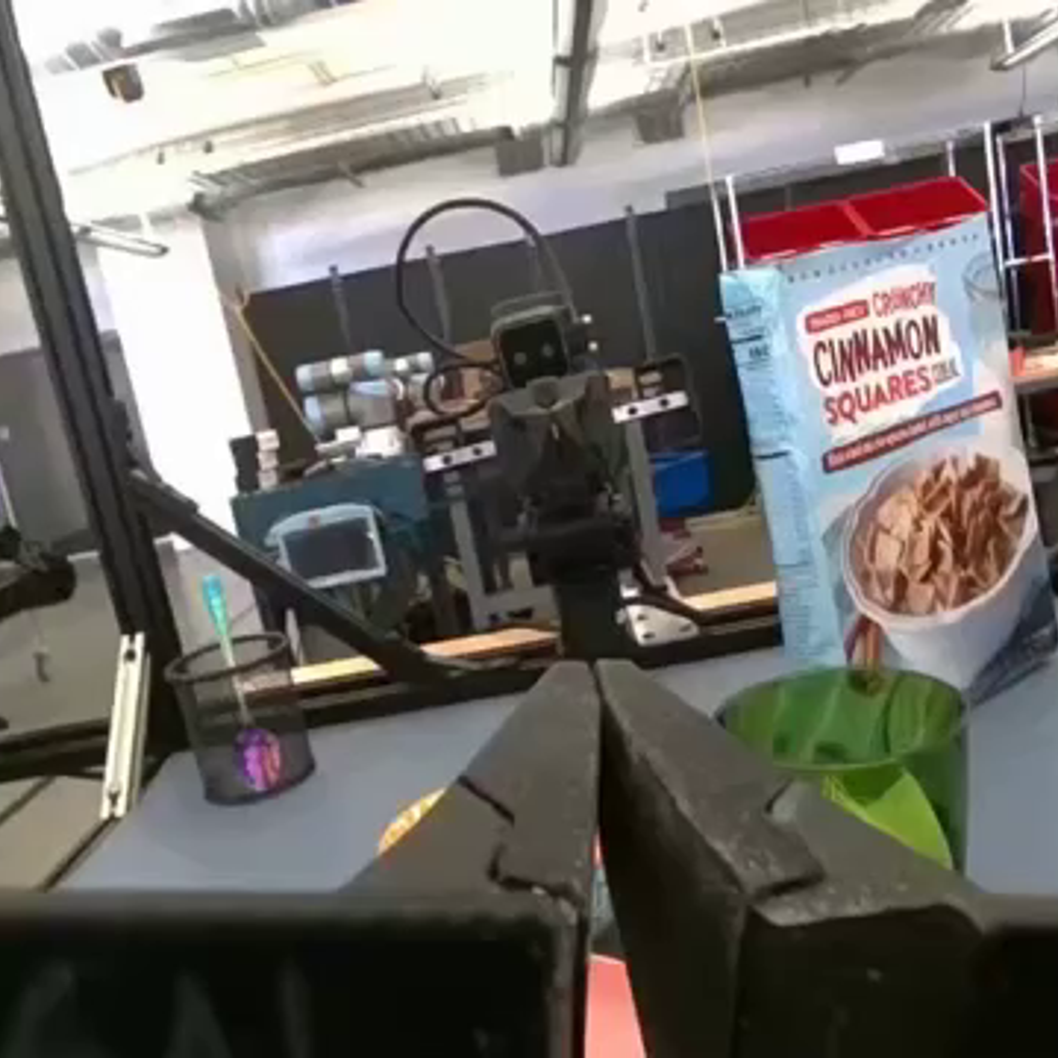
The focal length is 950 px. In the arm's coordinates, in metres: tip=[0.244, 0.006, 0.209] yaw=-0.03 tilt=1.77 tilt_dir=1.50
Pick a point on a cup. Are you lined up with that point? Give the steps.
Cup: at (859, 730)
Where the gripper would land if lowered vertically: below the image
Error right in the image ≈ 0.112 m
Error up in the image ≈ 0.261 m
Image right, in the arm's axes = (cos(yaw), sin(yaw)) = (cos(-0.03), sin(-0.03)) = (1.000, -0.030)
Image up, in the arm's axes = (-sin(yaw), cos(yaw)) = (0.030, 1.000)
Move = error right * image right + error up * image up = 0.112 * (1.000, -0.030) + 0.261 * (0.030, 1.000) = (0.120, 0.258) m
New position = tip + move = (0.244, 0.006) + (0.120, 0.258) = (0.364, 0.264) m
Distance to move = sqrt(0.120^2 + 0.258^2) = 0.285 m
Lined up (within 0.02 m)? 0.285 >= 0.02, so no
